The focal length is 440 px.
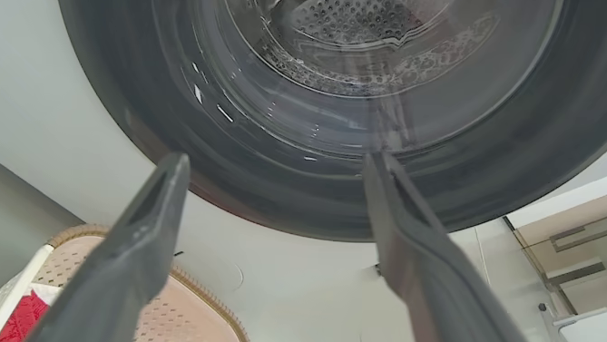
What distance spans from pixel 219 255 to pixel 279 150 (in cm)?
21.0

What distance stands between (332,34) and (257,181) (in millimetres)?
163

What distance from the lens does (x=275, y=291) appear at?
0.637m

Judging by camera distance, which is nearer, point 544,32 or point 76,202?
point 544,32

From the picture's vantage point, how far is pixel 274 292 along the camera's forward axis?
0.639m

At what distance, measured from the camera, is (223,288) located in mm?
639

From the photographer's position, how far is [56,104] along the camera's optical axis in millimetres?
425

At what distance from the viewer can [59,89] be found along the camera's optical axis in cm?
41.3

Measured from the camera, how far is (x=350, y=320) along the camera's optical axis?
3.647 ft

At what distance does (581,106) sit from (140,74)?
1.243 ft

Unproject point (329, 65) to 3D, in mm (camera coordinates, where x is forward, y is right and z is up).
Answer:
(445, 26, 106)

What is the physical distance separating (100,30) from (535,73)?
1.204 ft

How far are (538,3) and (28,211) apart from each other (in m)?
0.590

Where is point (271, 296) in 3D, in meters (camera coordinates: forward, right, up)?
(0.646, -0.046, -0.180)

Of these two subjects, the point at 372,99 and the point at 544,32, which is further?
the point at 372,99

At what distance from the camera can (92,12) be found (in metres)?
0.334

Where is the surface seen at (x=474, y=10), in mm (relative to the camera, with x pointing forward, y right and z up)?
(388, 149, 140)

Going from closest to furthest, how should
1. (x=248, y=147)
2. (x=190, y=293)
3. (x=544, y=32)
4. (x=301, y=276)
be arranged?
(x=544, y=32)
(x=248, y=147)
(x=190, y=293)
(x=301, y=276)

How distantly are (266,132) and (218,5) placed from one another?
0.126m

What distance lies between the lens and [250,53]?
41.3cm

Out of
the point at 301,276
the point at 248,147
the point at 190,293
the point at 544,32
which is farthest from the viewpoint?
the point at 301,276

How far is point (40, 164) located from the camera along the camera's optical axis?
1.591 ft

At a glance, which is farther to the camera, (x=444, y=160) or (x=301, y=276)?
(x=301, y=276)
